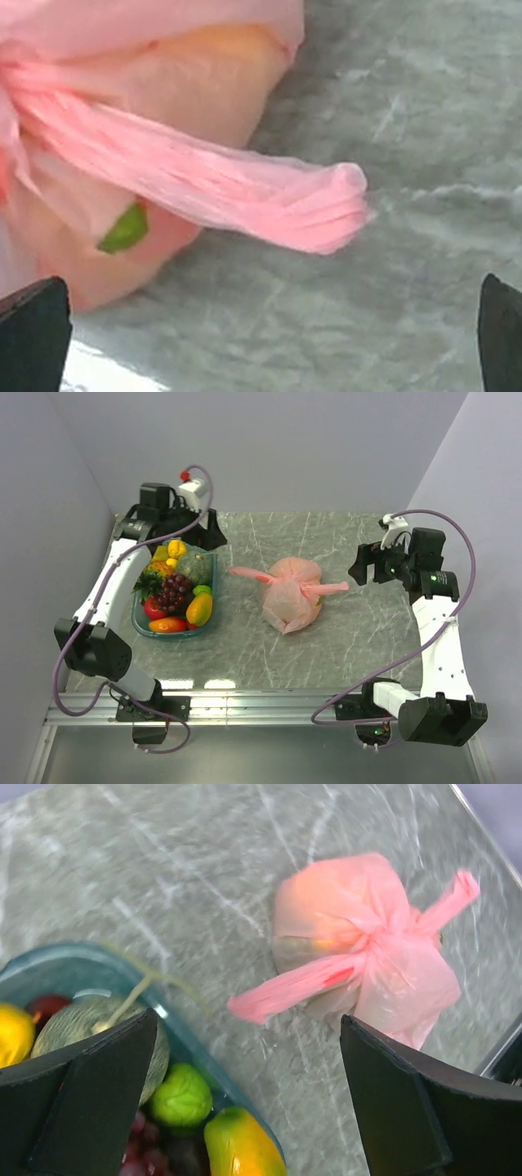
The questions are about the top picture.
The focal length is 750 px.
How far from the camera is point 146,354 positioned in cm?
41.0

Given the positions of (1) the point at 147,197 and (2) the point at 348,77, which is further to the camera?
(2) the point at 348,77

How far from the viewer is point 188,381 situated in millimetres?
405

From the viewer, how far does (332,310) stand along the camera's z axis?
0.396 metres

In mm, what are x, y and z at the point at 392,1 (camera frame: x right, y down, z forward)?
(72, -106, 407)

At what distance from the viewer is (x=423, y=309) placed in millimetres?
388

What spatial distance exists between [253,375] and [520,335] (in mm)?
293

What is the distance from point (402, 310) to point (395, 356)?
24 mm

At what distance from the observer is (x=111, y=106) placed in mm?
308

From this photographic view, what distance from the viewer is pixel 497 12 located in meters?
0.397

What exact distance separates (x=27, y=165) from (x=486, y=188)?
0.228 m

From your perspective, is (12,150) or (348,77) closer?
(12,150)

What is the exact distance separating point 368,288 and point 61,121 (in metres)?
0.182

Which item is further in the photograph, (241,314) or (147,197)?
(241,314)

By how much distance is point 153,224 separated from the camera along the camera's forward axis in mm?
326

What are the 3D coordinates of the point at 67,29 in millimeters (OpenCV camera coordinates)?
(-75, -65, 298)

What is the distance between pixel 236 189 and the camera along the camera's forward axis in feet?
0.922

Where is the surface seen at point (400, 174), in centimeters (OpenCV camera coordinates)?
(7.4, -1.1, 39.7)

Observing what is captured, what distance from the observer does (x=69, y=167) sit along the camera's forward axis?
30.3cm

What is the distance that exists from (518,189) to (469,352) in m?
0.088

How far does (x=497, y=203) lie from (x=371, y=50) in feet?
0.348
